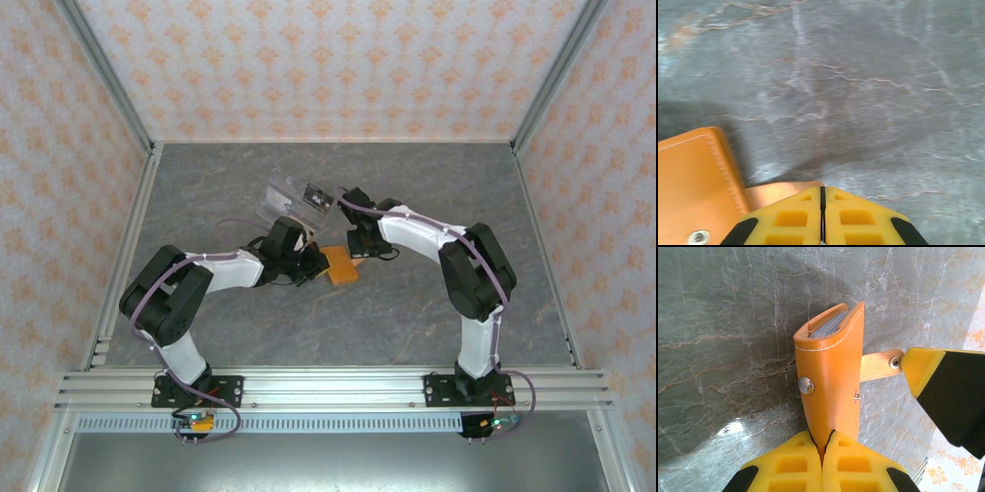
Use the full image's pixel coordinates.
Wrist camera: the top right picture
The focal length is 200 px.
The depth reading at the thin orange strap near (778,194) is 4.7 inches.
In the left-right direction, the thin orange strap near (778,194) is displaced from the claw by 1.1 inches to the left.
